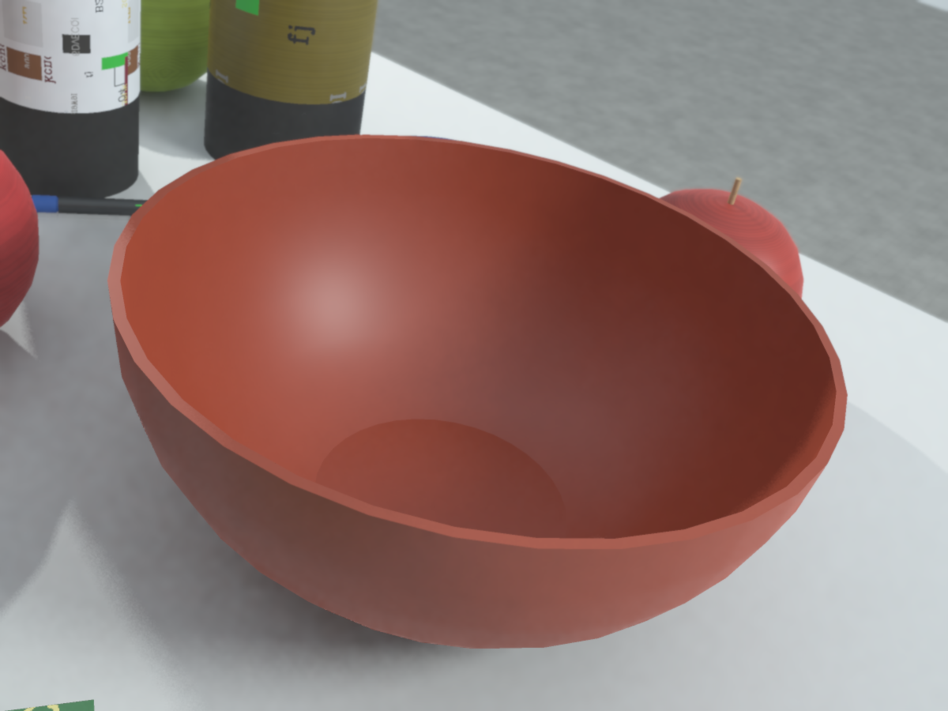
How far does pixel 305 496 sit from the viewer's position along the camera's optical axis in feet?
0.707

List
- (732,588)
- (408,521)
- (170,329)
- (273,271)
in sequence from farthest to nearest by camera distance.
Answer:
1. (273,271)
2. (732,588)
3. (170,329)
4. (408,521)

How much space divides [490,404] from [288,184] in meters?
0.103

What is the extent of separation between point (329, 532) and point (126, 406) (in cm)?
15.9

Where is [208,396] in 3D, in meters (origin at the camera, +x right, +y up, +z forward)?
(-0.080, -0.012, 0.321)

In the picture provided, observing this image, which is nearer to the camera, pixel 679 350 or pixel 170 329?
pixel 170 329

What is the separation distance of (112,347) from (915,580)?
0.285 meters

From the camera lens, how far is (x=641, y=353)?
0.369 meters

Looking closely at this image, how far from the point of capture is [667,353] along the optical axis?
0.363 m

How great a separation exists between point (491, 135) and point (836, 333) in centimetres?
22.5

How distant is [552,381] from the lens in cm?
38.0

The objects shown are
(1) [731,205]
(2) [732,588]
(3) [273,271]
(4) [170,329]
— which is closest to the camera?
(4) [170,329]

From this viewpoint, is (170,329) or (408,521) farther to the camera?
(170,329)

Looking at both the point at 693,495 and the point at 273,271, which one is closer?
the point at 693,495

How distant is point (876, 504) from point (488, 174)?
0.182m

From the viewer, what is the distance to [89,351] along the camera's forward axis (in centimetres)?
37.2

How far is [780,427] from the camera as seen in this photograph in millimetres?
312

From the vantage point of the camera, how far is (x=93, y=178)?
1.491 ft

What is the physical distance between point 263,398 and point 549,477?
0.097 metres

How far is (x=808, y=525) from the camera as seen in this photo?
36.7cm

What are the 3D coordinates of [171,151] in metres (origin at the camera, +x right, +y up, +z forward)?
(-0.145, 0.098, 0.511)

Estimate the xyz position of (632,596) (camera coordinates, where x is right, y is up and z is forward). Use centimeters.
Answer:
(3.4, -5.2, 23.2)

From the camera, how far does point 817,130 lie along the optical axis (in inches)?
107.89
